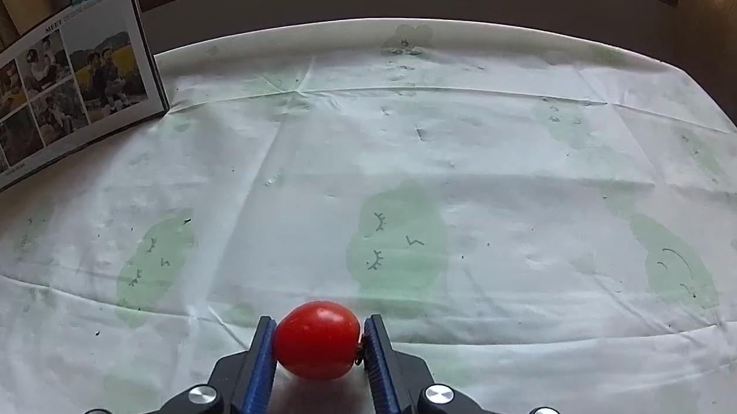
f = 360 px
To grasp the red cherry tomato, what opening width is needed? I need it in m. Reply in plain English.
The breadth of the red cherry tomato is about 0.03 m.
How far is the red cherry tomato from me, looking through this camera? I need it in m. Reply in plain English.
The red cherry tomato appears at a camera distance of 0.11 m.
